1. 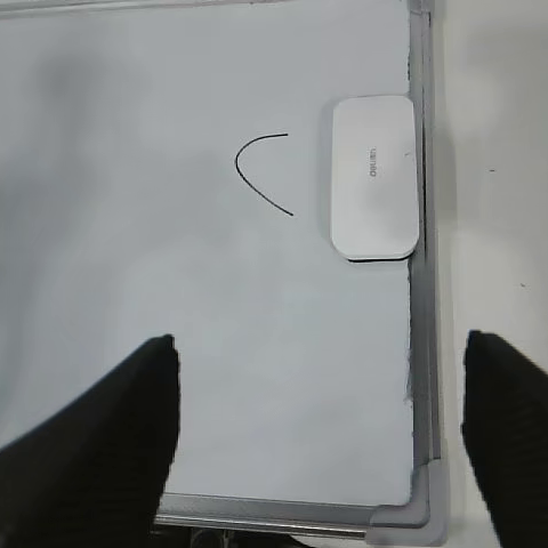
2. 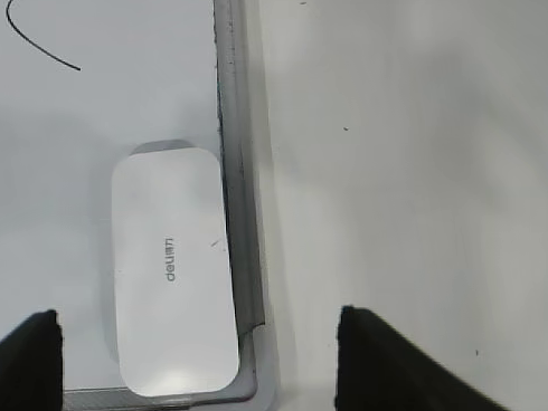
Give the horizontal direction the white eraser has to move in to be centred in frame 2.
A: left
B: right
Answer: B
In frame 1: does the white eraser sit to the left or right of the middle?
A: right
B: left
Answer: A
